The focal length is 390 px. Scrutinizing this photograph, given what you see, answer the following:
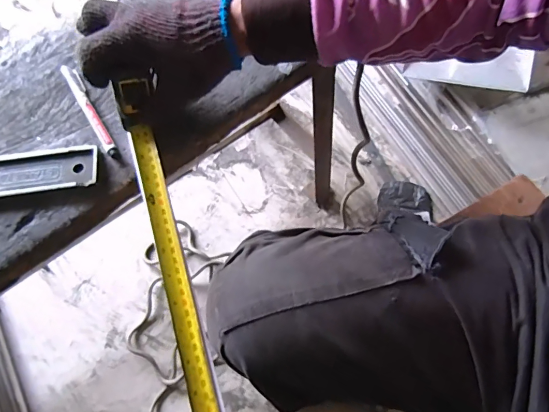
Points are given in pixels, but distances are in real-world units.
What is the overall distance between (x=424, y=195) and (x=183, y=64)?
60.7 centimetres

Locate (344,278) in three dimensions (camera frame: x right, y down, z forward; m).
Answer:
(0.055, 0.056, 0.306)

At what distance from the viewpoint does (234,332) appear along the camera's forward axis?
295 mm

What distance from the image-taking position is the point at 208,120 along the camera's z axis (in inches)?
17.09

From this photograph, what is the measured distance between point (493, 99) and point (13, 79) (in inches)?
34.71

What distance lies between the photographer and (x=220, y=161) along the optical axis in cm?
85.9

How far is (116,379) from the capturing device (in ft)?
2.318

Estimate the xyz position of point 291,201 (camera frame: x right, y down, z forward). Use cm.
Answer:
(3.5, -0.9, 82.7)

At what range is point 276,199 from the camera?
2.723 feet

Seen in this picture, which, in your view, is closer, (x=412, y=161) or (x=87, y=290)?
(x=87, y=290)

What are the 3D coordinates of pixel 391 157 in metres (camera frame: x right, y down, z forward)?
(0.254, -0.105, 0.856)

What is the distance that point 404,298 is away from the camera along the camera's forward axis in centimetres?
31.2

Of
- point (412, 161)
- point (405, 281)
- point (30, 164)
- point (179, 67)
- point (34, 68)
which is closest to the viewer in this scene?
point (405, 281)

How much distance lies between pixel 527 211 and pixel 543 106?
0.436 m

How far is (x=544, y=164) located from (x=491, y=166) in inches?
4.31

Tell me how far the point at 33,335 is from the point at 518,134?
1.055m

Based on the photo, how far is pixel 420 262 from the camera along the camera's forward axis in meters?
0.323

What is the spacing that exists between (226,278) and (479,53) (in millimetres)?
285

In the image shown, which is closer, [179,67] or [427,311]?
[427,311]

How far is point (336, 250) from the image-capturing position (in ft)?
1.066

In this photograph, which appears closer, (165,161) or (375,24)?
(375,24)

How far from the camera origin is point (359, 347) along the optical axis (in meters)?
0.297

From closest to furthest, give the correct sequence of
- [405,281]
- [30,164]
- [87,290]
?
[405,281]
[30,164]
[87,290]
